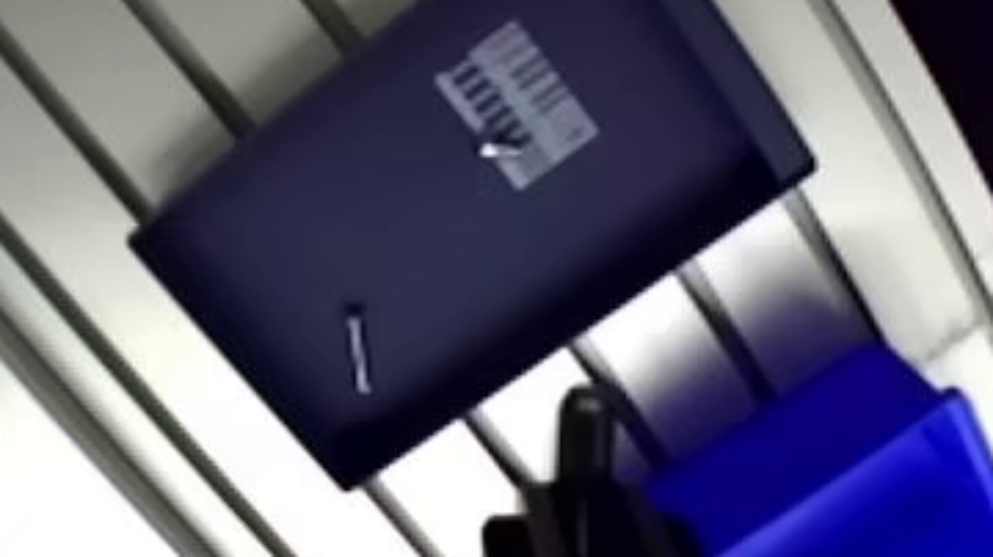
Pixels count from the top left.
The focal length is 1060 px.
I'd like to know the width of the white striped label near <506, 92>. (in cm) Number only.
5.0

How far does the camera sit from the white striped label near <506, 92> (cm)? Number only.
35.5

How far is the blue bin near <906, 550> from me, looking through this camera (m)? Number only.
0.411

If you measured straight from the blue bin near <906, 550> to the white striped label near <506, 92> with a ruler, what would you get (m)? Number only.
0.252

